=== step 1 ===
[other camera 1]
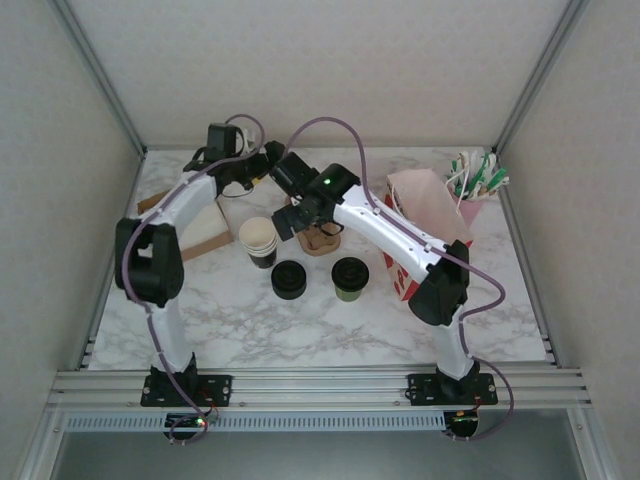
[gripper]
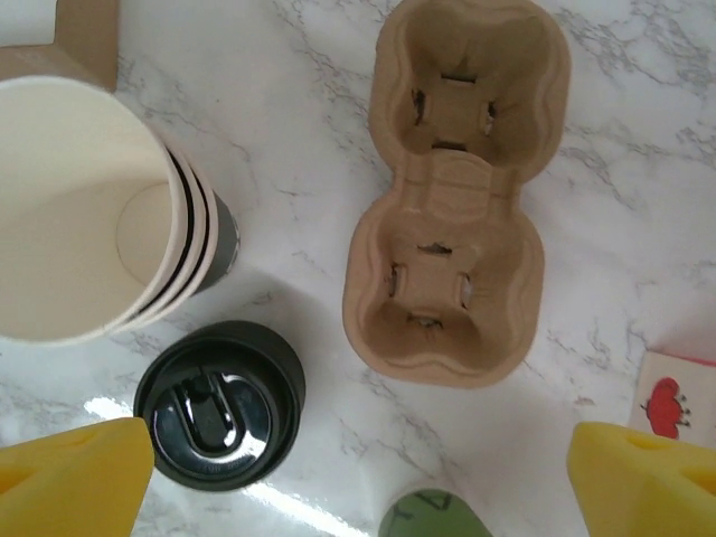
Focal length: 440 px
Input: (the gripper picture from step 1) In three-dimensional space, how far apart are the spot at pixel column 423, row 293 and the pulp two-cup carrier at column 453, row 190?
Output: About 2.8 inches
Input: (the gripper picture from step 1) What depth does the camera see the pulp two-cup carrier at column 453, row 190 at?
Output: About 9.1 inches
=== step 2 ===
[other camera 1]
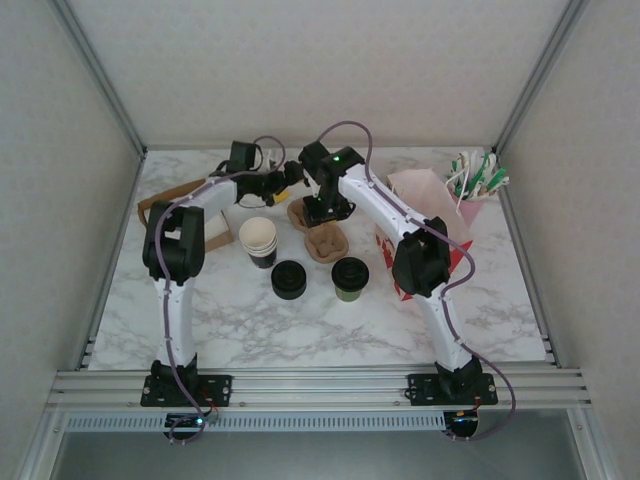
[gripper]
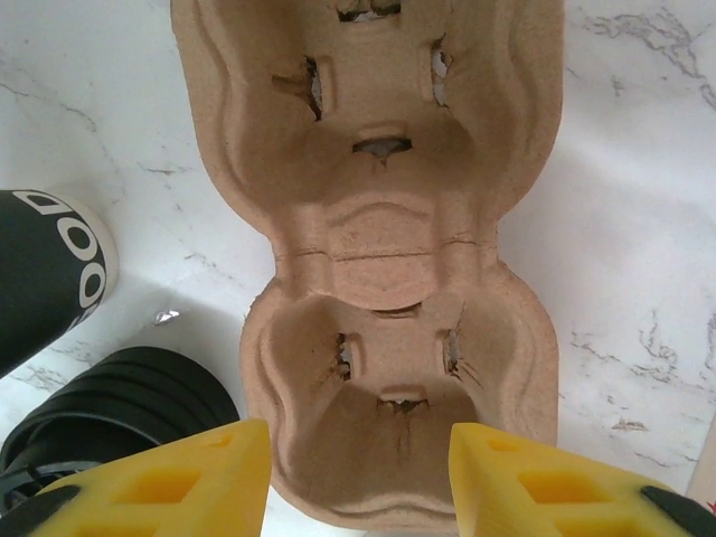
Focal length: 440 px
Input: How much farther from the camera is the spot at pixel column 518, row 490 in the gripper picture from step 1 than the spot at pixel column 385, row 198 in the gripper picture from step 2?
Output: 6.3 inches
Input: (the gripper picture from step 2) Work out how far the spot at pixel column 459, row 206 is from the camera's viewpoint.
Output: About 5.1 inches
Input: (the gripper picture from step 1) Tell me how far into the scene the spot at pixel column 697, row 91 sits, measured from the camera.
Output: About 11.7 inches
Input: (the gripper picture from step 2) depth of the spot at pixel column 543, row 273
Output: About 7.3 inches
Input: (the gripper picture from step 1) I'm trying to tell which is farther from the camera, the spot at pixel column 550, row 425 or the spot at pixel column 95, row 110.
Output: The spot at pixel column 550, row 425
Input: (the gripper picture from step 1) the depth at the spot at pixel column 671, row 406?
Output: About 10.3 inches
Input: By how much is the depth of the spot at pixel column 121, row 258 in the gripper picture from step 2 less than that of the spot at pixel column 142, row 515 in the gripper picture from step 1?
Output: 2.9 inches
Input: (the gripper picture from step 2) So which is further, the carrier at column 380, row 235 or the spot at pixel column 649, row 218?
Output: The spot at pixel column 649, row 218
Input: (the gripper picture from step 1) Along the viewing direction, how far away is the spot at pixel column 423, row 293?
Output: About 10.8 inches
